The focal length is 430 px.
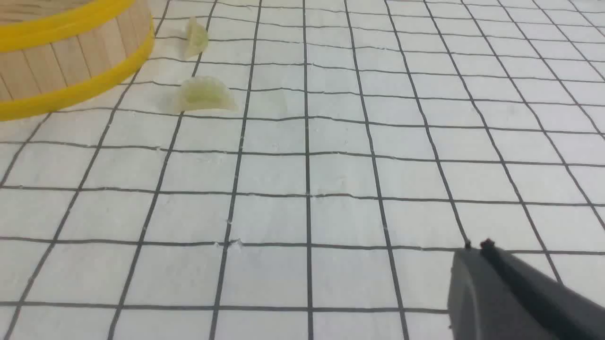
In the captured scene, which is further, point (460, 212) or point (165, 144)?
point (165, 144)

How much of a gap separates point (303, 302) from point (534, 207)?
171mm

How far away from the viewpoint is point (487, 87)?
0.39m

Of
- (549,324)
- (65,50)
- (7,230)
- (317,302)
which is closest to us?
(549,324)

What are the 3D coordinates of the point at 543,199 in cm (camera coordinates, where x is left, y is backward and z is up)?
(-15.8, -29.4, -1.4)

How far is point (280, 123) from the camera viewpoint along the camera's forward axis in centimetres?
33.4

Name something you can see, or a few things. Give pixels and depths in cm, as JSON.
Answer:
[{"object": "pale green dumpling", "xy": [203, 94], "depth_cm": 35.3}]

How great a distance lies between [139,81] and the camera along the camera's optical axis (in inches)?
14.24

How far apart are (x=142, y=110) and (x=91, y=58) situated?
0.05 metres

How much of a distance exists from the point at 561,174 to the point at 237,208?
0.23 meters

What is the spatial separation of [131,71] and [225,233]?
0.643ft

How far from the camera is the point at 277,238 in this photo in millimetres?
256

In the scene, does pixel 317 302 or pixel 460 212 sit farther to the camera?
pixel 460 212

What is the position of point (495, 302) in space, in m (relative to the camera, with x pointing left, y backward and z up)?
(-0.037, -0.086, -0.025)

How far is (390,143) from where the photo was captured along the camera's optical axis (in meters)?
0.33

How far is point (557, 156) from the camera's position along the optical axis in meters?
0.33

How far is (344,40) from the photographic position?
43.6 centimetres

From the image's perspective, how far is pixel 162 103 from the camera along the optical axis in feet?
1.12
